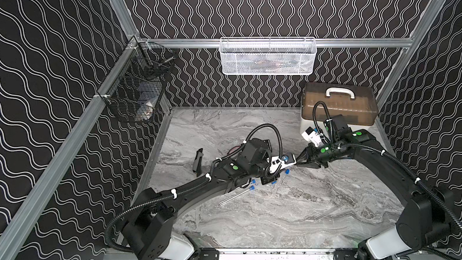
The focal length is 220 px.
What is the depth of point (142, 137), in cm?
102.6
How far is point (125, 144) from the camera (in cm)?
88.4
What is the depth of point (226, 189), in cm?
57.3
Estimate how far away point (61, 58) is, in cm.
59.3
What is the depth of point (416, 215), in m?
0.43
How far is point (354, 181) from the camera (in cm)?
95.8
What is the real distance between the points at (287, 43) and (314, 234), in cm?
77.3
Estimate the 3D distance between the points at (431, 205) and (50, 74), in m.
0.97
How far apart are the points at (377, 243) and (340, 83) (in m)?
0.79
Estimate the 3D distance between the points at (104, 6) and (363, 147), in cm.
98.1
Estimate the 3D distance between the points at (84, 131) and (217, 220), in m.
0.54
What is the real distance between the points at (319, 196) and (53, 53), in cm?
97.9
